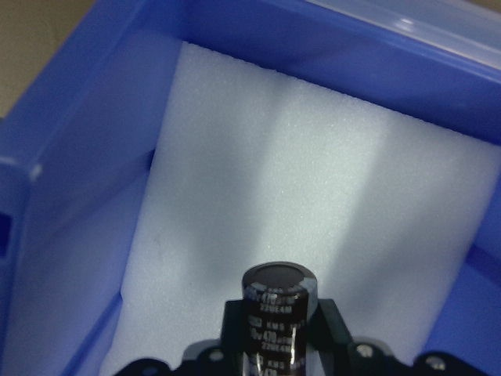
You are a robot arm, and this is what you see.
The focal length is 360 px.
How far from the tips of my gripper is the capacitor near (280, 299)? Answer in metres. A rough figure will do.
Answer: 0.04 metres
